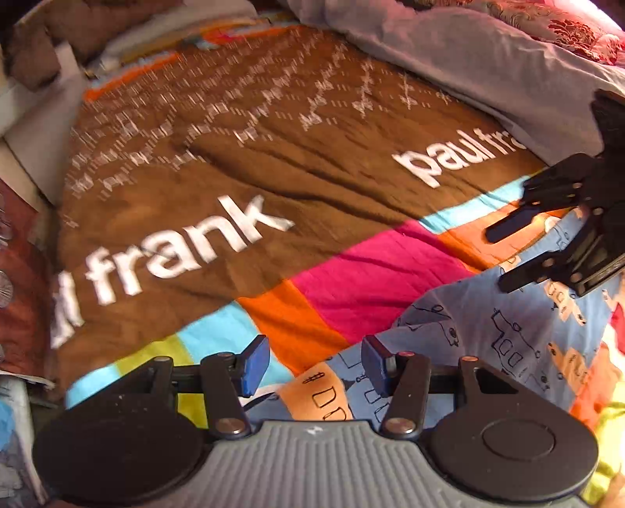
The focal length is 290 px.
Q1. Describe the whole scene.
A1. A brown bedspread with white lettering and small white marks lies across the view, edged with bright patches of pink, orange, blue and green. A blue cloth with printed drawings is bunched up at the lower right, and grey and patterned fabrics lie at the top. A black and grey gripper reaches in from the bottom, with another black mechanical gripper at the right.

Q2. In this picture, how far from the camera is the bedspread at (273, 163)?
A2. 33.9 centimetres.

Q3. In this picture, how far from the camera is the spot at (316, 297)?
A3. 25.4 centimetres.

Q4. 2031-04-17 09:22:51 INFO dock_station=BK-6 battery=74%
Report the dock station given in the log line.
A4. The dock station is BK-6.

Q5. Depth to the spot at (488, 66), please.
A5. 39.6 centimetres.

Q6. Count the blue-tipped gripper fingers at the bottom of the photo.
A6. Two.

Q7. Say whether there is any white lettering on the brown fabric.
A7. Yes, there is.

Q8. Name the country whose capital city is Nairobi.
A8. Nairobi is the capital of Kenya.

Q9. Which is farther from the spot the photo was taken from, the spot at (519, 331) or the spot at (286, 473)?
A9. The spot at (519, 331).

